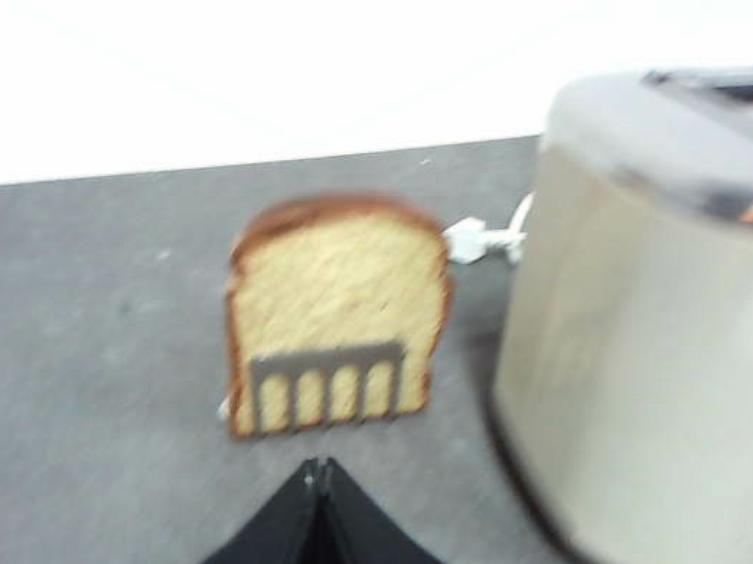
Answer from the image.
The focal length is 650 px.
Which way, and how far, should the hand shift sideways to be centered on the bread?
Right: 0.007 meters.
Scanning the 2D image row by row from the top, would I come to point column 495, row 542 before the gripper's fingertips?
No.
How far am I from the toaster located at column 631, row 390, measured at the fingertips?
Roughly 0.149 meters.
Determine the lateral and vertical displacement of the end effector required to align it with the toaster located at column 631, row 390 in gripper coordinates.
Right: 0.110 meters, down: 0.024 meters.
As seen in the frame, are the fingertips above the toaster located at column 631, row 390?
No.
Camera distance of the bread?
Roughly 0.300 meters.
